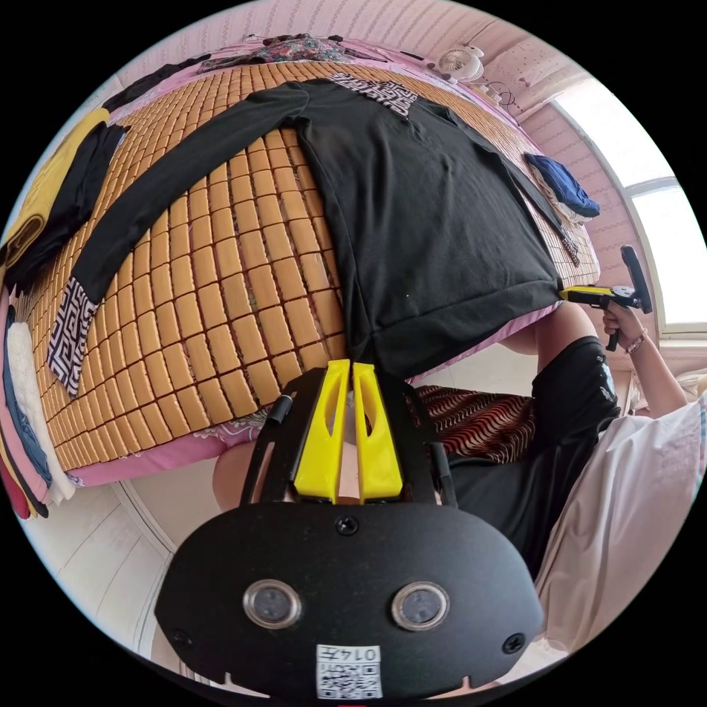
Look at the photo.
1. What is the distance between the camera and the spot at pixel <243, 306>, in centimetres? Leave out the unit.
16.4
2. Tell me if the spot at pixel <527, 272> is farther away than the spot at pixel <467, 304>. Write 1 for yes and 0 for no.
1
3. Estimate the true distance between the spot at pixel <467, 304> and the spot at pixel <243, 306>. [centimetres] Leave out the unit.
22.8
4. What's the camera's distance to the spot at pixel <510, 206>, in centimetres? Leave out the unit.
27.7
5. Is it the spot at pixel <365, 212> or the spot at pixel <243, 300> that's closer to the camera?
spot at pixel <243, 300>
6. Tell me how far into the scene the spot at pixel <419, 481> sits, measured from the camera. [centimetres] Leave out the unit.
5.9
